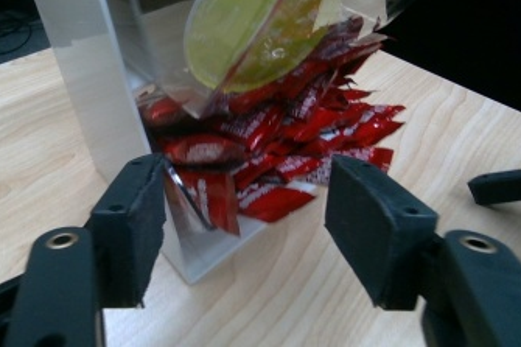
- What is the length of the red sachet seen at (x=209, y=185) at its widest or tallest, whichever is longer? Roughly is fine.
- around 3 centimetres
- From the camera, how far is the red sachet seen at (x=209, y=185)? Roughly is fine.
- Its depth is about 14 centimetres.
